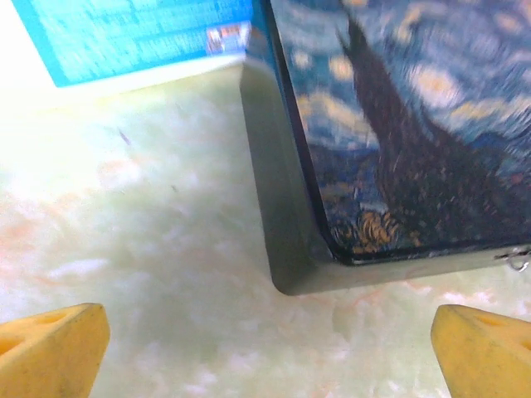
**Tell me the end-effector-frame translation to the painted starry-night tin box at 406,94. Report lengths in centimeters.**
right: 6.9 cm, up: 3.8 cm and forward: 10.4 cm

